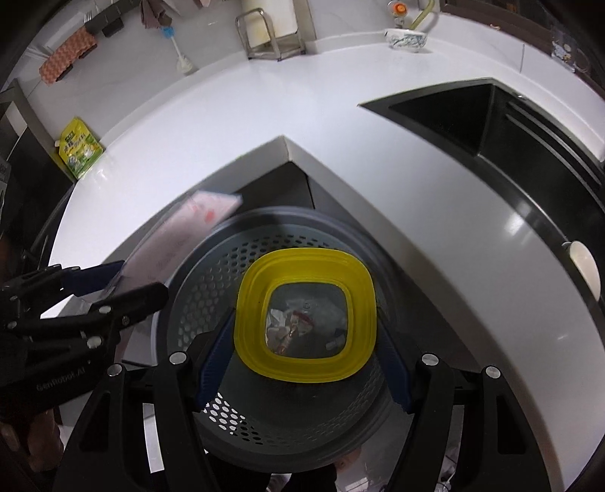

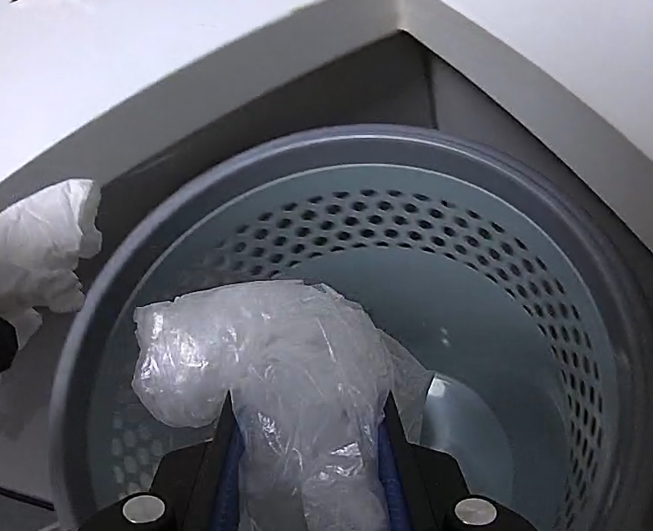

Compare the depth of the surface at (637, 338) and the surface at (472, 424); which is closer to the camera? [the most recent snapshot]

The surface at (637, 338).

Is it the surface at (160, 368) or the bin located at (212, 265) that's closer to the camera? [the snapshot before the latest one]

The surface at (160, 368).

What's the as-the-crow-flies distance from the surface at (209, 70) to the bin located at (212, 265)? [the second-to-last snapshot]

25.4 in.

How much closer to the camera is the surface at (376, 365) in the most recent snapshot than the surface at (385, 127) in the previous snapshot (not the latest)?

2.9 in.

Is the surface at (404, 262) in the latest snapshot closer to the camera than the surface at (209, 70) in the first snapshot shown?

Yes.

